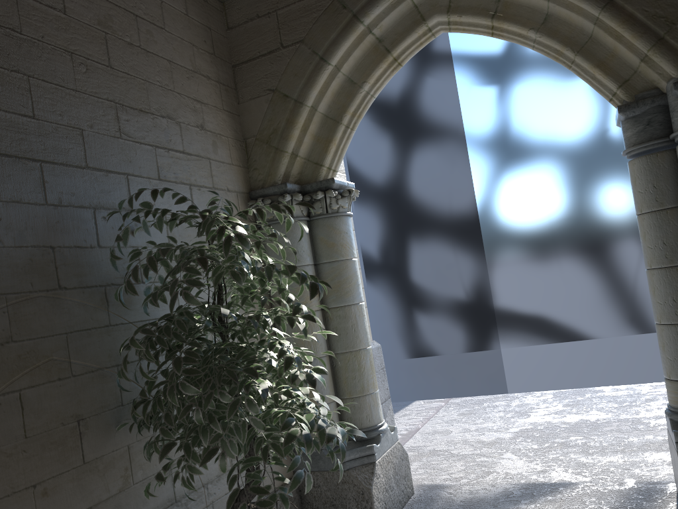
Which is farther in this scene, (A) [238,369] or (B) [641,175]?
(B) [641,175]

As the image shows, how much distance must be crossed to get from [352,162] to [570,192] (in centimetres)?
167

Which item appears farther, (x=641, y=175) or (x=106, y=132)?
(x=641, y=175)

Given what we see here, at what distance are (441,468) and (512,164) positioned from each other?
218 centimetres

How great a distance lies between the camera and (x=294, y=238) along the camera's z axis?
9.47ft

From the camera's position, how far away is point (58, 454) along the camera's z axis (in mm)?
1730

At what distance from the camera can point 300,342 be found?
287 cm

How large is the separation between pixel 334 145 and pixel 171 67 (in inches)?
33.5

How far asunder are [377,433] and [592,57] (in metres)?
1.97

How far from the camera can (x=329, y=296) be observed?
2.96 meters

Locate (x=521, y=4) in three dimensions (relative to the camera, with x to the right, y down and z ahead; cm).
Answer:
(79, -120, 254)

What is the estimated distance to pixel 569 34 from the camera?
248 cm

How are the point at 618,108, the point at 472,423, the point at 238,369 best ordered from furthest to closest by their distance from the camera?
the point at 472,423, the point at 618,108, the point at 238,369

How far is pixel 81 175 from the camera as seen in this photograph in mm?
1972

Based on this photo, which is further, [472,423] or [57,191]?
[472,423]

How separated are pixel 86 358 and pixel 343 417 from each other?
1.44 meters

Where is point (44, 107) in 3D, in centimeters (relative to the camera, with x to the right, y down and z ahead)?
(-94, -56, 188)

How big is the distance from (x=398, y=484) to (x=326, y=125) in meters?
1.88

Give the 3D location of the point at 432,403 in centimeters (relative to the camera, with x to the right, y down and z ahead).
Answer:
(88, 115, 554)

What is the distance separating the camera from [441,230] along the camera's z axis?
447cm

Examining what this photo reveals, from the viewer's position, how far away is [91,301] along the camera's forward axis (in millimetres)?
1928

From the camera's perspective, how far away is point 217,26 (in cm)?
291

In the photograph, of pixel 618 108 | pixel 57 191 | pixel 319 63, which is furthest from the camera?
pixel 319 63
